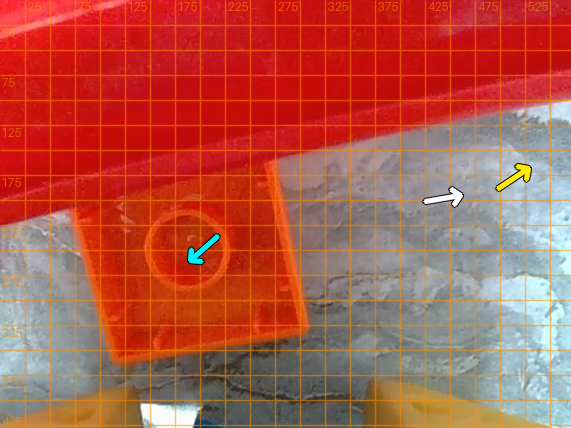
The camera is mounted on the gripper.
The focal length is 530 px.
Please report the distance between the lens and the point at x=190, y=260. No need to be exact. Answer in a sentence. In camera coordinates, the point at x=190, y=260 has a depth of 9 centimeters.
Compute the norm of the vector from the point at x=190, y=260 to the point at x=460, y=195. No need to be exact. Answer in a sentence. The real-world distance between the point at x=190, y=260 and the point at x=460, y=195 is approximately 5 centimeters.
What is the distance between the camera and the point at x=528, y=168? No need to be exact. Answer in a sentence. Along the camera's viewing axis, the point at x=528, y=168 is 9 centimeters out.
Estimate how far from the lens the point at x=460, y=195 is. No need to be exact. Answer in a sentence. The range from the camera to the point at x=460, y=195 is 9 centimeters.
